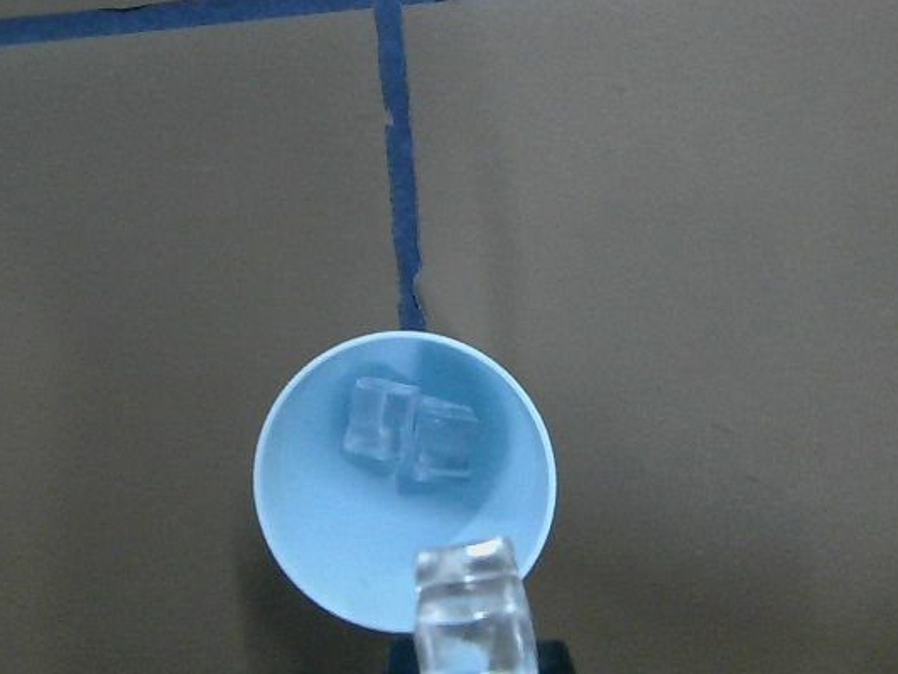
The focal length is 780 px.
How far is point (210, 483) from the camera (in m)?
0.285
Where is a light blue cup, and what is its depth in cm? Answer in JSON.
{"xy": [311, 531], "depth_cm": 22.1}
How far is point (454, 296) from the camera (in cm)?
27.8
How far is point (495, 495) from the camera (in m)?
0.243
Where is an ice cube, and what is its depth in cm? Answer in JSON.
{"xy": [471, 607], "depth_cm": 15.1}
